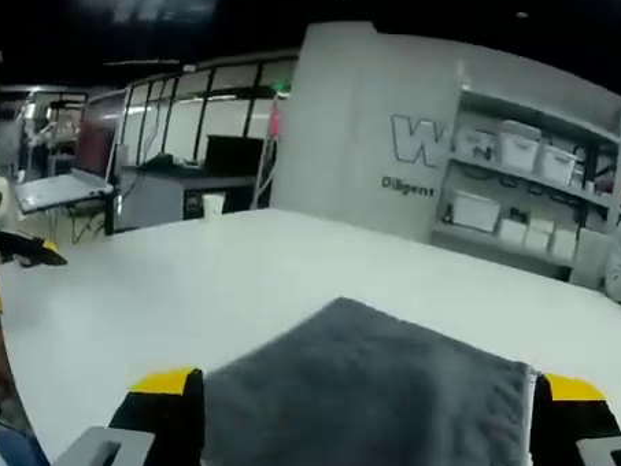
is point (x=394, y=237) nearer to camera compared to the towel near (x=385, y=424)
no
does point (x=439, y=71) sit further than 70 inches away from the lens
yes
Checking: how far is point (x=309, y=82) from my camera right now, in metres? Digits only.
2.721
